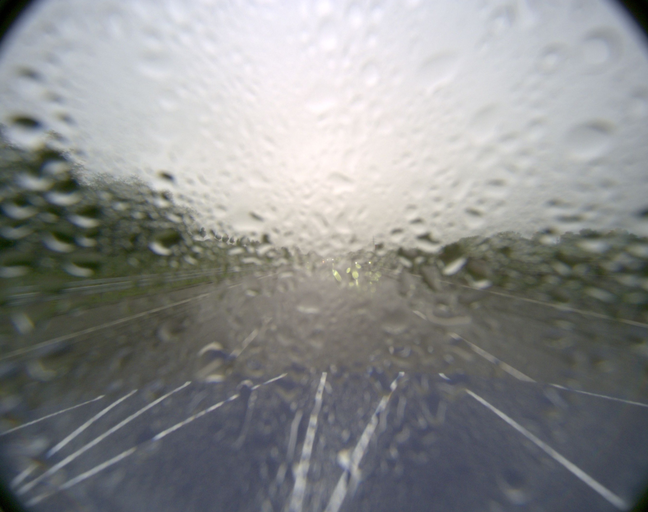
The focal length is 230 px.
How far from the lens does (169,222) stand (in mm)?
32897

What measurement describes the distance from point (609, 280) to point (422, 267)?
11285 millimetres

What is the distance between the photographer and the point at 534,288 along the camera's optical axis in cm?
805

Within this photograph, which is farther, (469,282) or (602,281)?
(469,282)

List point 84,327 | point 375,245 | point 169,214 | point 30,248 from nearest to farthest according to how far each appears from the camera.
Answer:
1. point 84,327
2. point 30,248
3. point 169,214
4. point 375,245

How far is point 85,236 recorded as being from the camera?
19945 mm

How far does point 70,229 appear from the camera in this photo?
19.6m

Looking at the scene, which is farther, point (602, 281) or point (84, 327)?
point (602, 281)

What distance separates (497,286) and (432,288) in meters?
2.52

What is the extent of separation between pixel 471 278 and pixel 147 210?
35483 mm

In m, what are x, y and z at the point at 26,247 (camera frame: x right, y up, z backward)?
(-24.08, 0.87, -18.36)

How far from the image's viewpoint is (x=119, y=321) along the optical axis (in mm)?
6512

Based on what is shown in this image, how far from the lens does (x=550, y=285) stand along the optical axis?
25.1 feet

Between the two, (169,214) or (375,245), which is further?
(375,245)

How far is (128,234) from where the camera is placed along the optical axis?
97.9 ft

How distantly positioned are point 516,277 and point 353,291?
648cm

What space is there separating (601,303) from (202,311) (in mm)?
11384

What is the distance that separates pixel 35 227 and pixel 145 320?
1810 cm

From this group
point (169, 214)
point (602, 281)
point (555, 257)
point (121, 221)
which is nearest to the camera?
point (602, 281)

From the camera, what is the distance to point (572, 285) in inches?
272

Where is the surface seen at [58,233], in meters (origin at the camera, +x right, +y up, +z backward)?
(-19.19, 1.83, -16.39)

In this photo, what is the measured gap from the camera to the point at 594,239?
21.9ft

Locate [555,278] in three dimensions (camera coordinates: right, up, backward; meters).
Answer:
(7.51, -0.67, -7.42)
